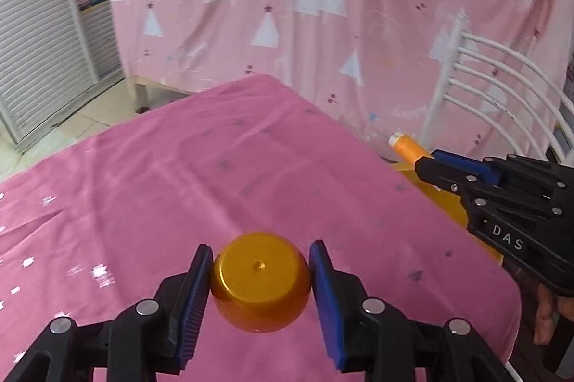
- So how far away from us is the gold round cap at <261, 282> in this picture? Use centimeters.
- 9.9 cm
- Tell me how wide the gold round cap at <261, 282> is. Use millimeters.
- 37 mm
